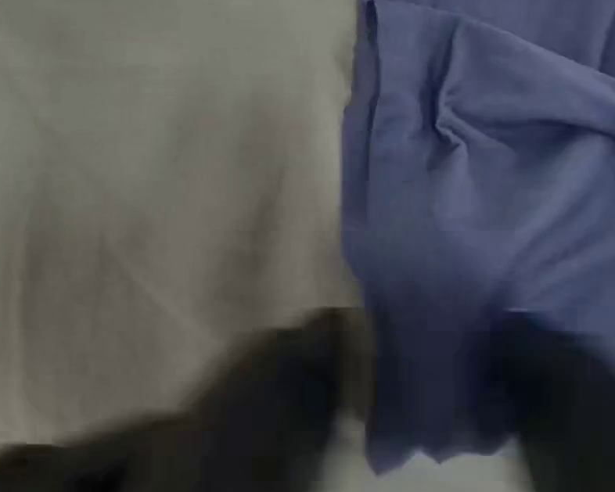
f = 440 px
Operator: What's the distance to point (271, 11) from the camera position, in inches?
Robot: Roughly 6 in from the viewpoint.
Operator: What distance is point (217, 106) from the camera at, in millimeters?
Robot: Estimated at 138 mm.
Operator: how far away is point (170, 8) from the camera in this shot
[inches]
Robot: It's about 6 in away.
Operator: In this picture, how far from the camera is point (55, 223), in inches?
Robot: 5 in, roughly.
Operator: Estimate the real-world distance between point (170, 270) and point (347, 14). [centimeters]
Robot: It's about 11 cm.
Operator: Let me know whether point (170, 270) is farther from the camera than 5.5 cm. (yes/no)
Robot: yes
